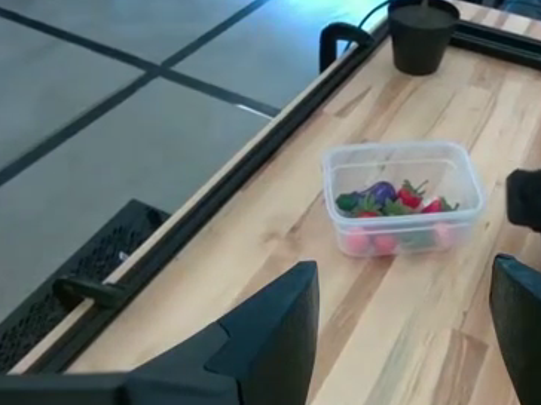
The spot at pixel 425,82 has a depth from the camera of 0.80m.
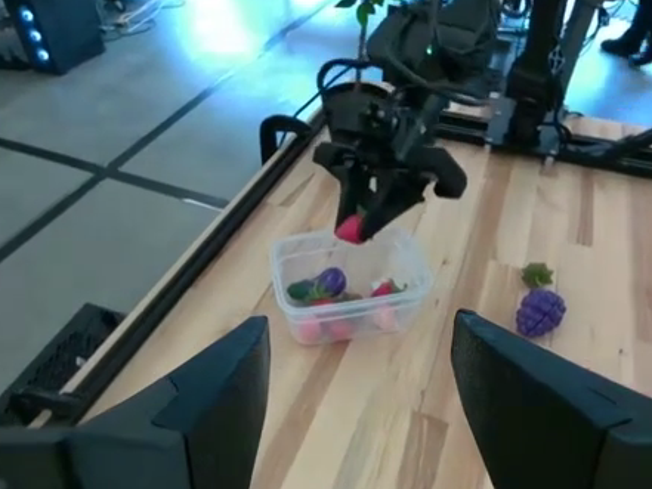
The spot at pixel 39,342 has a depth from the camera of 1.55m.
